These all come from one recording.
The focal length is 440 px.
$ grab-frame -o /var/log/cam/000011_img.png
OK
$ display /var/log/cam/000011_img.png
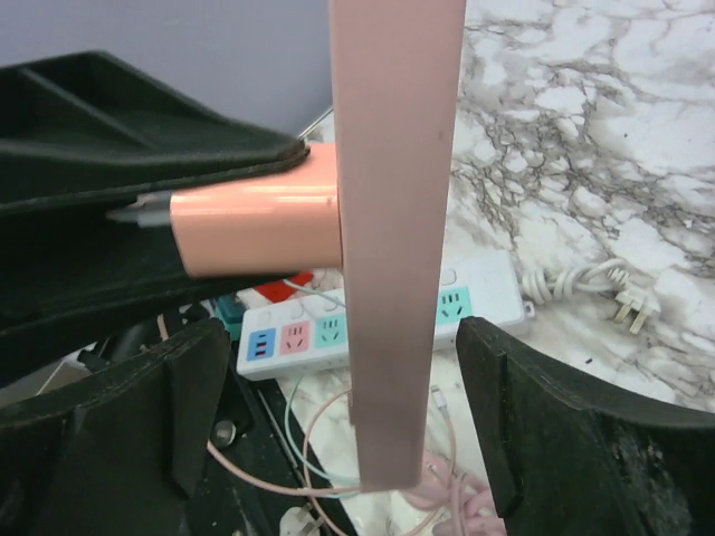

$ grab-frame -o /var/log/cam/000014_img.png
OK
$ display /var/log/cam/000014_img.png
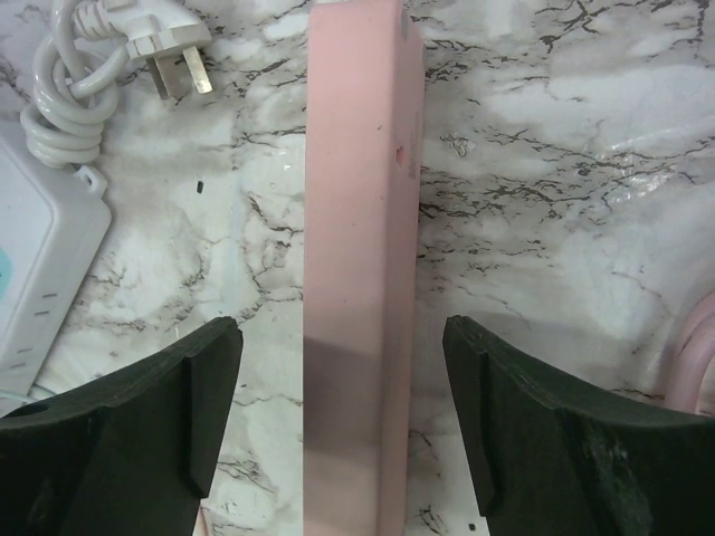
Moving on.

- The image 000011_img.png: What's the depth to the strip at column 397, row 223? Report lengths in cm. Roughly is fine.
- 11cm
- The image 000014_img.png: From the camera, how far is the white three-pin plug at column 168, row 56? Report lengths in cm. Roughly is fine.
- 19cm
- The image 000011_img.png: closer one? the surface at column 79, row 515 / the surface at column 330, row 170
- the surface at column 79, row 515
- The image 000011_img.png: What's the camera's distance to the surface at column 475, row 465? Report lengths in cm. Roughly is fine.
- 37cm
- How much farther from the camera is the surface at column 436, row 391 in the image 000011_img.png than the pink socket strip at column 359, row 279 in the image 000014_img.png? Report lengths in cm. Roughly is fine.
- 28cm
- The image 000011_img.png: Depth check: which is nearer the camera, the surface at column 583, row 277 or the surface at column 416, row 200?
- the surface at column 416, row 200
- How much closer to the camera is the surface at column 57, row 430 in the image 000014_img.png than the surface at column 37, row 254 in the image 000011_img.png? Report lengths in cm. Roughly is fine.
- 7cm
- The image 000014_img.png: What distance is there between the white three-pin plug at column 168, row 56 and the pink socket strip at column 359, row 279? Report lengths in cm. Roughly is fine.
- 14cm
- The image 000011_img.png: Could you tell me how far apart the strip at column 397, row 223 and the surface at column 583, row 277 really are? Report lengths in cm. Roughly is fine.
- 31cm
